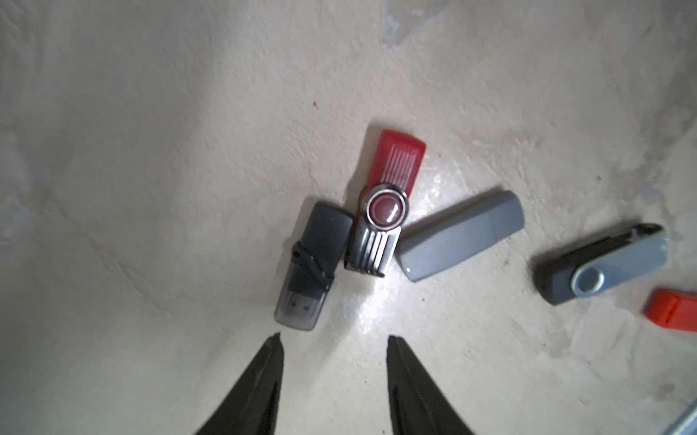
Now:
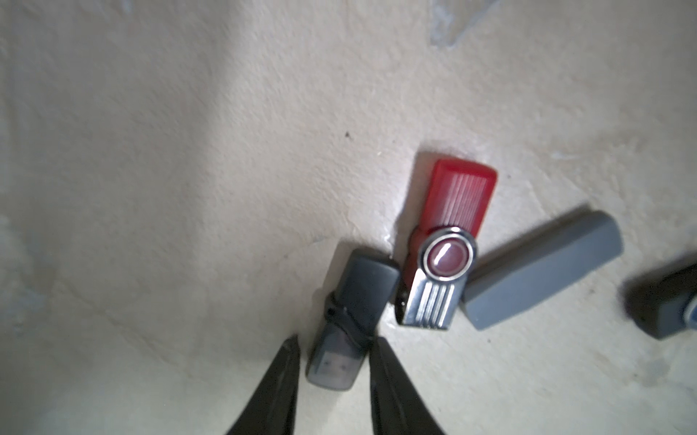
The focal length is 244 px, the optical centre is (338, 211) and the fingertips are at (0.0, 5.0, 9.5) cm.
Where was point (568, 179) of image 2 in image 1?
[486, 163]
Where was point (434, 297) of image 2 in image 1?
[374, 245]
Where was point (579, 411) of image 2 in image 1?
[499, 376]
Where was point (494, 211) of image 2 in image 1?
[428, 183]
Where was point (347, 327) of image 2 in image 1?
[311, 270]
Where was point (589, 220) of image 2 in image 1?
[500, 196]
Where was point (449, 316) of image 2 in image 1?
[386, 264]
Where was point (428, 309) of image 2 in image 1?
[369, 255]
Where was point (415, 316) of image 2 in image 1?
[359, 261]
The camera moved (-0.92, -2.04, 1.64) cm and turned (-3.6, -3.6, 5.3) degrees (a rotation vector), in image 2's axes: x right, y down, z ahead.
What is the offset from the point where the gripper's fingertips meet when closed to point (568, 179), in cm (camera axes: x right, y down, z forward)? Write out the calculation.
Match in image 1: (486, 163)
Lens distortion: small
With the camera's turn undone = (486, 163) rotated by (3.6, 3.6, -5.3) degrees = (504, 129)
Parallax in x = 504 − 568 = -64 px
Pixels from centre = 504 − 338 = 166 px
Depth = (focal length × move right − pixels from centre × move ahead) / parallax = (244 × (-0.92) − 166 × 1.64) / (-64) = (-224.48 − 272.24) / (-64) = -496.72 / (-64) = 7.8 cm
Right of the camera = (x − centre x) × depth / focal length = (568 − 338) × 7.8 / 244 = 7.4 cm
Down from the camera = (y − centre y) × depth / focal length = (179 − 211) × 7.8 / 244 = -1.0 cm
Offset = (right, down, depth) − fingertips = (7.4, -1.0, 7.8) − (0.0, 5.0, 9.5) = (7.4, -6.0, -1.7) cm
Between the fingers? no
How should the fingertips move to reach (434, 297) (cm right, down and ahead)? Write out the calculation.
Match in image 1: (374, 245)
Lens distortion: small
With the camera's turn undone = (374, 245) rotated by (3.6, 3.6, -5.3) degrees = (392, 226)
Parallax in y = 226 − 297 = -71 px
Pixels from centre = 226 − 211 = 15 px
Depth = (focal length × move down − pixels from centre × move ahead) / parallax = (244 × (-2.04) − 15 × 1.64) / (-71) = (-497.76 − 24.6) / (-71) = -522.36 / (-71) = 7.4 cm
Right of the camera ≈ 2.9 cm
Down from the camera ≈ 2.4 cm
Offset = (right, down, depth) − fingertips = (2.9, 2.4, 7.4) − (0.0, 5.0, 9.5) = (2.9, -2.6, -2.1) cm
Between the fingers? no
